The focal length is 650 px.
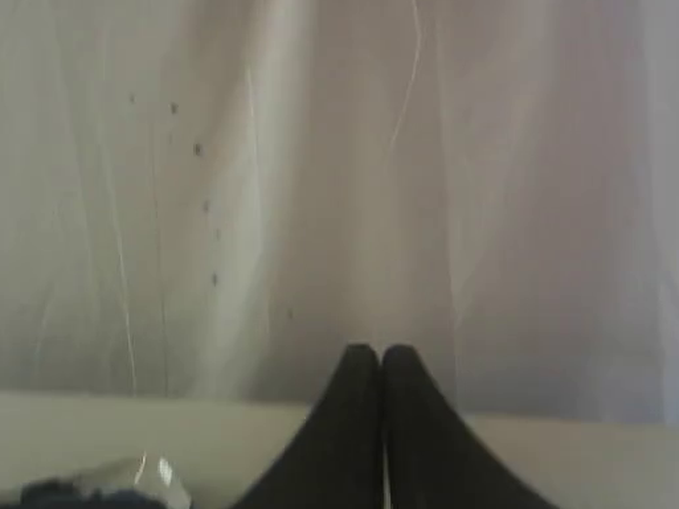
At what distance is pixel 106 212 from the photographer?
0.92 metres

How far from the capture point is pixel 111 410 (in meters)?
0.82

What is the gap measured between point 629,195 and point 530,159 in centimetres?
12.1

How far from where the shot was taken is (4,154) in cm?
93.8

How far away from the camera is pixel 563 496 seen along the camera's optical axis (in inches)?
23.58

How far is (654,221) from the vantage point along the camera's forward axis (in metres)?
0.75

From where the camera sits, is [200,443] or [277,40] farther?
[277,40]

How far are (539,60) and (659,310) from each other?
329 millimetres

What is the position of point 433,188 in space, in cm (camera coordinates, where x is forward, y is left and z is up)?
(79.9, -11.6, 8.2)

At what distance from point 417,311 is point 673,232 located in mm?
317

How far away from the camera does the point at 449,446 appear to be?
83 millimetres

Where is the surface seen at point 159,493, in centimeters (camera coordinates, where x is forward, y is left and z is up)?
(60.6, 16.0, -21.3)

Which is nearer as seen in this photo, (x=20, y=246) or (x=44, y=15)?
(x=44, y=15)

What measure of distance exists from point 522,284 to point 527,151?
0.16 m

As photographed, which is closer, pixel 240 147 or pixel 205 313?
pixel 240 147

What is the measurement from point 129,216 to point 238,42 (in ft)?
0.93

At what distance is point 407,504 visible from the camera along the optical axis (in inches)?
2.86

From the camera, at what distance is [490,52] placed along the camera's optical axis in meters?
0.75

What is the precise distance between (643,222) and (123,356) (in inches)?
28.44

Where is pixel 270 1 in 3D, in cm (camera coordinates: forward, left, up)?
(80.5, 8.6, 31.5)

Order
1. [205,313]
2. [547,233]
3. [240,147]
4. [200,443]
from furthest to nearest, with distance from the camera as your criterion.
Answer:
[205,313] > [240,147] > [547,233] > [200,443]

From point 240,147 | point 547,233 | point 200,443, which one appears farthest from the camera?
point 240,147

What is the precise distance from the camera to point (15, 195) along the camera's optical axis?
3.112ft
